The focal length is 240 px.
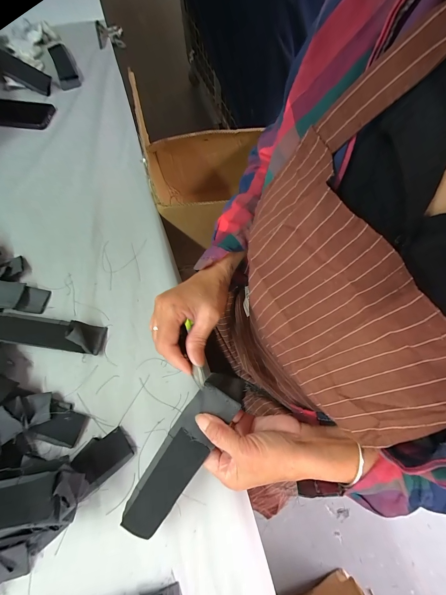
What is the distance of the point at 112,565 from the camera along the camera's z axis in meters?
0.30

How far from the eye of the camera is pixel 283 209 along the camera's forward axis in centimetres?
21.0

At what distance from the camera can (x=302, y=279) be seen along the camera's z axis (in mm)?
209

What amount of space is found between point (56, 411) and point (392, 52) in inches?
19.04

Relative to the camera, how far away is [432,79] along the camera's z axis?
0.13m

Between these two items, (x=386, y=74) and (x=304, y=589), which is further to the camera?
(x=304, y=589)

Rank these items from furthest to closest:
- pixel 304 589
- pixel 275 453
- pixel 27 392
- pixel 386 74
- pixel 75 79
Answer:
pixel 304 589 → pixel 75 79 → pixel 27 392 → pixel 275 453 → pixel 386 74

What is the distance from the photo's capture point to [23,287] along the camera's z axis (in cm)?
41.1

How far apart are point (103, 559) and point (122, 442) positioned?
0.412 feet

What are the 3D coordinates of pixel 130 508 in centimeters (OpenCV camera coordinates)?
(-10.5, 23.9, 27.7)

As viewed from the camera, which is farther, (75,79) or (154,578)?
(75,79)

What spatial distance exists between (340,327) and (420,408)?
64mm

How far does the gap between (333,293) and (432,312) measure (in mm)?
64

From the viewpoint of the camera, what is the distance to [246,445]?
22.3 cm

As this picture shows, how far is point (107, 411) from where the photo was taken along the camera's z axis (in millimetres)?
355

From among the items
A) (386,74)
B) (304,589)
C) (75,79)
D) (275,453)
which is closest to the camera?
(386,74)

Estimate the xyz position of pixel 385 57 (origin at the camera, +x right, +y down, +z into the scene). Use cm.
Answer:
(9.1, -13.4, 13.6)

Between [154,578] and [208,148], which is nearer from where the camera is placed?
[154,578]

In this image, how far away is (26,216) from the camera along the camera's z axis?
458 mm

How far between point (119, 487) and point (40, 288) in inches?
13.22

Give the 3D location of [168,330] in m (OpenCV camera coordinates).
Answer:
(-0.054, 0.033, 0.241)

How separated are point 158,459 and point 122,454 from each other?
0.10 meters

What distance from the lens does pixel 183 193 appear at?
1.05m
